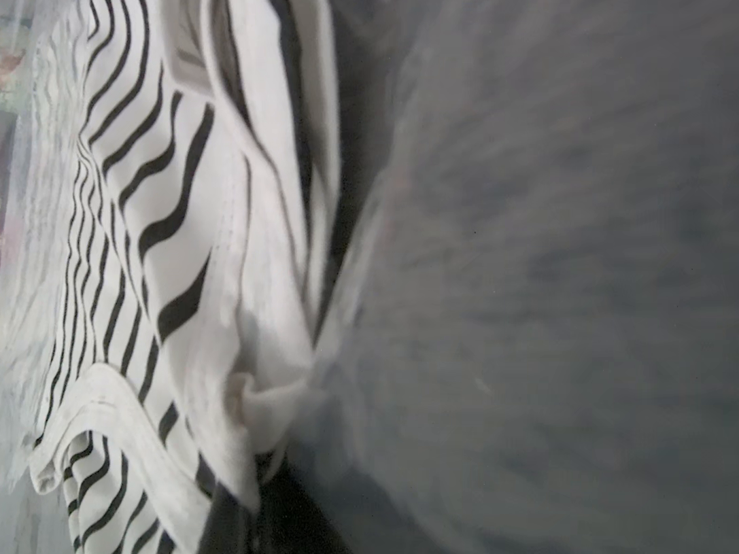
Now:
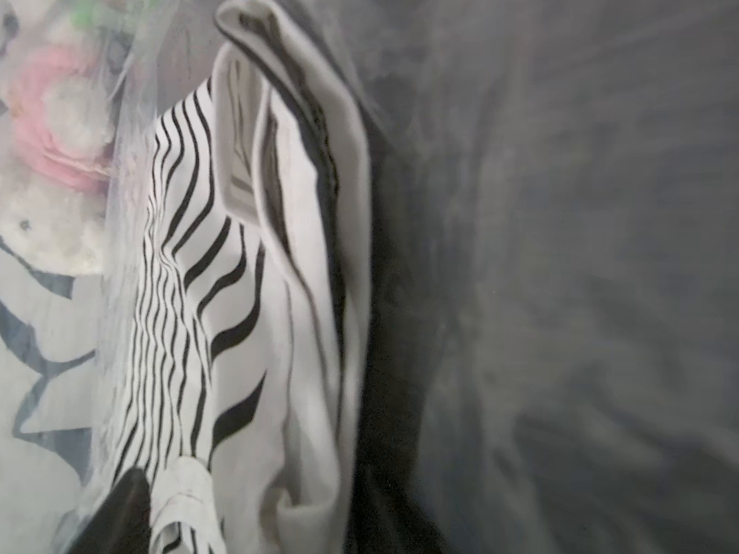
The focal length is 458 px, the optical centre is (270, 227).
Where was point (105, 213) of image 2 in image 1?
out of view
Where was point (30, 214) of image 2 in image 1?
out of view
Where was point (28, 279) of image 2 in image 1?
out of view
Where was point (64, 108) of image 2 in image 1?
out of view
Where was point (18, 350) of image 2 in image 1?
out of view
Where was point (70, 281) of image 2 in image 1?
out of view
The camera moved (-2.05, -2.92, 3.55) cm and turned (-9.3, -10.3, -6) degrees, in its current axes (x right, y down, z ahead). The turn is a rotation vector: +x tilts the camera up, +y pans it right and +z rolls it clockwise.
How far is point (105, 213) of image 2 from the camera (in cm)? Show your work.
Same point in image 1: out of view, so can't triangulate
Depth ≈ 38.6 cm
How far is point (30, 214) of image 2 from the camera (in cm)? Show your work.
Same point in image 1: out of view, so can't triangulate
Depth ≈ 38.7 cm
